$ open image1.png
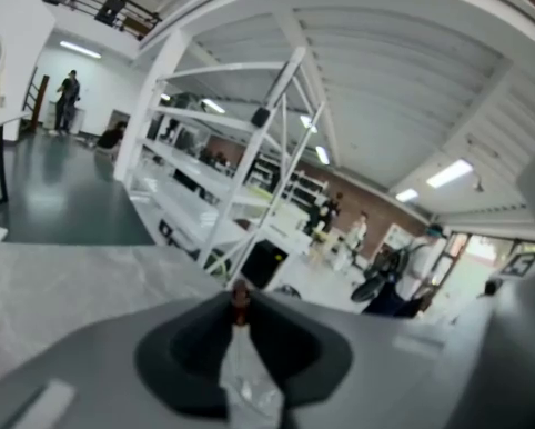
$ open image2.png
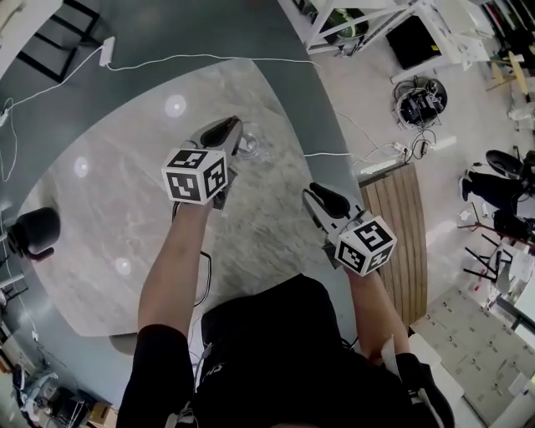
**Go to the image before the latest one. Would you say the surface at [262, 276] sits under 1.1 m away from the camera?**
No

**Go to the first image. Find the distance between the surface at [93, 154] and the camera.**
2.02 m

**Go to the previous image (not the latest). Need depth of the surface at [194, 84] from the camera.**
1.41 m

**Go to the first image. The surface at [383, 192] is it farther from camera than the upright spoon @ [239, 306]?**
Yes

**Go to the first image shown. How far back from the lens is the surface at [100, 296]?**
0.12 m

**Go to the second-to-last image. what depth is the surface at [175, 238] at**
1.31 m

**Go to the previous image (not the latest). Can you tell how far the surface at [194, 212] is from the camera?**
1.36 m

